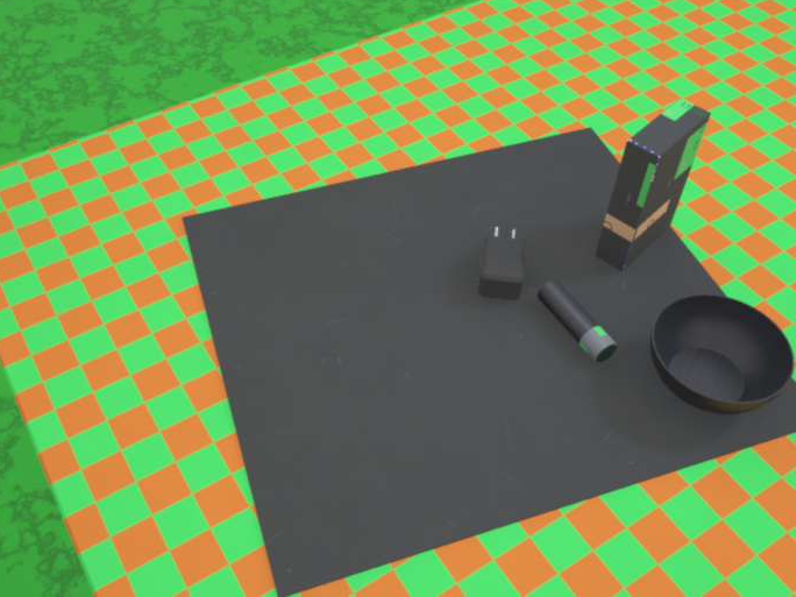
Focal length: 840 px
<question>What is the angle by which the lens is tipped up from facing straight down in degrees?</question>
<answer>~41 deg</answer>
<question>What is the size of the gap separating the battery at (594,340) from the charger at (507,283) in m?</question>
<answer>~0.01 m</answer>
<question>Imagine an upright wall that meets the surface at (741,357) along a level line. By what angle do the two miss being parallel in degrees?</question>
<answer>~46 deg</answer>
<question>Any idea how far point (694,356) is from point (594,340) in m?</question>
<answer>~0.07 m</answer>
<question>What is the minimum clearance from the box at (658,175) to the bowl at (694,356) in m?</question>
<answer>~0.06 m</answer>
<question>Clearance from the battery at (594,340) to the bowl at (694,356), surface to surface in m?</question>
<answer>~0.02 m</answer>
